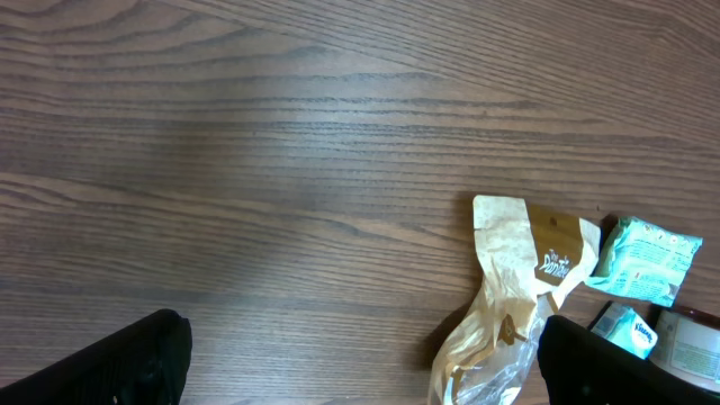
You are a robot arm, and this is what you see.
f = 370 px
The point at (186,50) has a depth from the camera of 23.9 cm.
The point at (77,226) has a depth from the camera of 24.4 cm.
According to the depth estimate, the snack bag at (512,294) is 28.2 cm from the camera.
